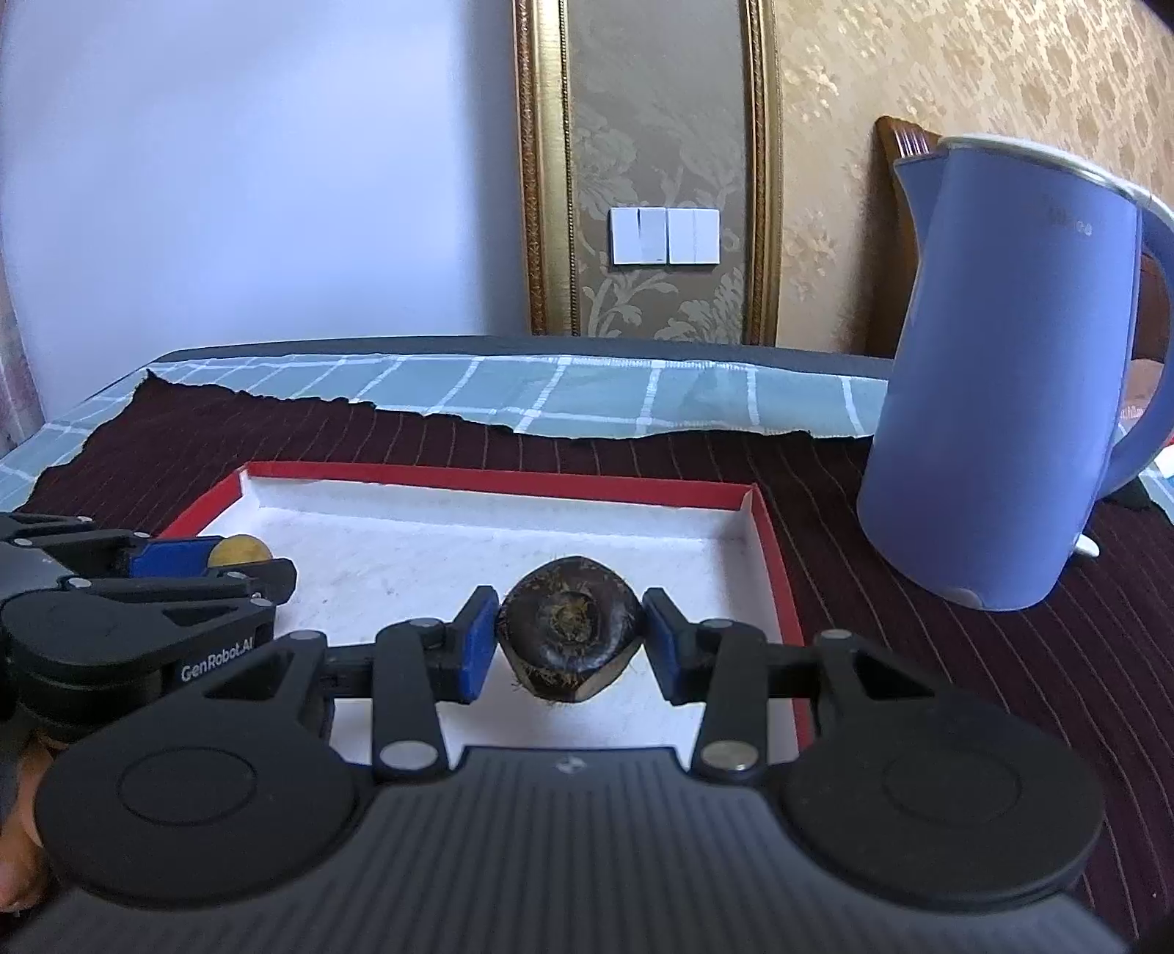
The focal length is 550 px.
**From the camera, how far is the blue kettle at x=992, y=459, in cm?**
Approx. 20.1 centimeters

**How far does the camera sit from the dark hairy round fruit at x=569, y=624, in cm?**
Approx. 12.7 centimeters

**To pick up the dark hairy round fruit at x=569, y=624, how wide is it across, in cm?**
Approx. 3.5 centimeters

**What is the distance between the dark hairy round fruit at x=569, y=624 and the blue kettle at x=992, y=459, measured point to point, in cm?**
Approx. 21.6 centimeters

